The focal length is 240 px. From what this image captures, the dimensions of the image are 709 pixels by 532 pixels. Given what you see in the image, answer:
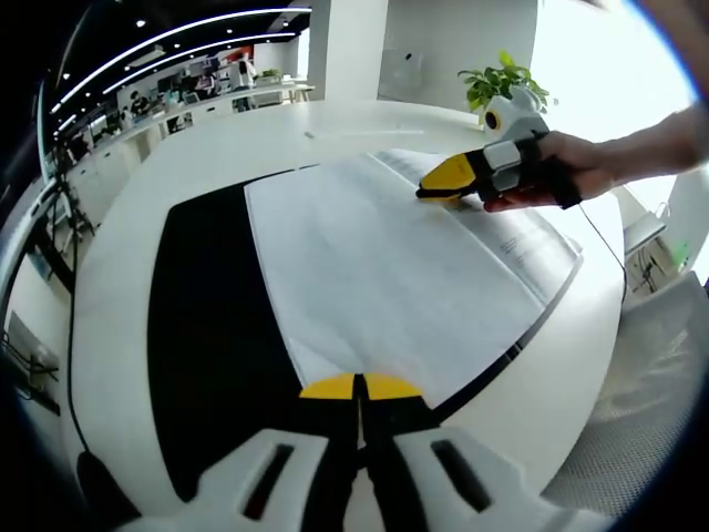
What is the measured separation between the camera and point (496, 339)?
0.137 meters

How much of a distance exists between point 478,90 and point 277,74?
15.993 ft

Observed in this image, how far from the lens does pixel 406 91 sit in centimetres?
255.7

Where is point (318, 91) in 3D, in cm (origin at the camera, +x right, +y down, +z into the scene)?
(-48.3, -210.0, 221.9)

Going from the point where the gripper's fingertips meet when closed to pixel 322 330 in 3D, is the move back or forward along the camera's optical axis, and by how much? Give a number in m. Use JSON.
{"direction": "forward", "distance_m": 0.024}

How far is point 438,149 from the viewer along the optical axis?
0.417 meters

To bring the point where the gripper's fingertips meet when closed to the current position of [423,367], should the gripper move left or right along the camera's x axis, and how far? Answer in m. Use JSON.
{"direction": "right", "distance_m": 0.035}

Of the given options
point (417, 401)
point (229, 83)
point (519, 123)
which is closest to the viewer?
point (417, 401)

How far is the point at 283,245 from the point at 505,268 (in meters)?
0.196

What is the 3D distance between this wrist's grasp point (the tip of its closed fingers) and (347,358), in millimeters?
17

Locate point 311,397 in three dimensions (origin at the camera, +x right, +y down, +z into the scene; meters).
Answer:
(-0.019, 0.054, 0.084)

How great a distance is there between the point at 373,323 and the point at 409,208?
0.433ft

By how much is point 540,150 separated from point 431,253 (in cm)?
16.5

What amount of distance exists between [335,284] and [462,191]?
0.155 metres

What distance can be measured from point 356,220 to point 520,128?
207 millimetres

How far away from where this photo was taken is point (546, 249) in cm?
20.5

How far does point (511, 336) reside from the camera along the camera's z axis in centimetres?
13.8

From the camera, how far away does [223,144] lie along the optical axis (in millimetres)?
398

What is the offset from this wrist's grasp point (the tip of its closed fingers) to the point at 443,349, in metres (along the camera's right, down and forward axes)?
(0.050, -0.006, 0.018)

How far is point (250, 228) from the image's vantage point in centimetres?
20.5

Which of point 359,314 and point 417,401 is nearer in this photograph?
point 417,401

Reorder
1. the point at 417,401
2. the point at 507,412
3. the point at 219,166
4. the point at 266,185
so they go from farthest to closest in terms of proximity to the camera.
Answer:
the point at 219,166
the point at 266,185
the point at 507,412
the point at 417,401

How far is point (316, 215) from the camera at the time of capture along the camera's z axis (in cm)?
21.8

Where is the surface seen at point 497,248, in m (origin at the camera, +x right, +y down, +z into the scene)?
(0.134, -0.016, 0.196)

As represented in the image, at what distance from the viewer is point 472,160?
18.0 cm

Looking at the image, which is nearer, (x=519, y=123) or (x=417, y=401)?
(x=417, y=401)

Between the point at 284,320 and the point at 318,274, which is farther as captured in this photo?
the point at 318,274
